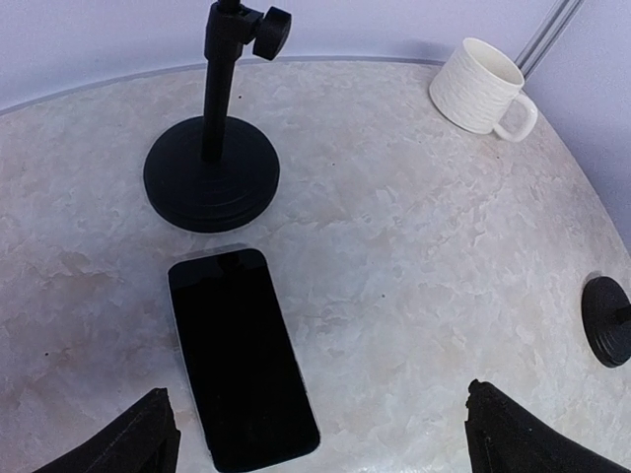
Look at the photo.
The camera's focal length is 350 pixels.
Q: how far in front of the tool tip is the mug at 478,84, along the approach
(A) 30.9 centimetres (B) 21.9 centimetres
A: A
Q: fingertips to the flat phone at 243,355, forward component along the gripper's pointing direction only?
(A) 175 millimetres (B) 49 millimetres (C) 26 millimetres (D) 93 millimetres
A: D
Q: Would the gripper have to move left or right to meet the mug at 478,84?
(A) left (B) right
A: B
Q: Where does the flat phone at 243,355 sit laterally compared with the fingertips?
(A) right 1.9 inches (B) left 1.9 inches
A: B
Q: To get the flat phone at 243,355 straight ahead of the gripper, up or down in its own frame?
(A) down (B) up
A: A
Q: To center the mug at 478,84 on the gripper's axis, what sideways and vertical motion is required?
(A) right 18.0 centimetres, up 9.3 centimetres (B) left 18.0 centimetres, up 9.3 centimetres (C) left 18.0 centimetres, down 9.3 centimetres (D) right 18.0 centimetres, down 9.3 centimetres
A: A
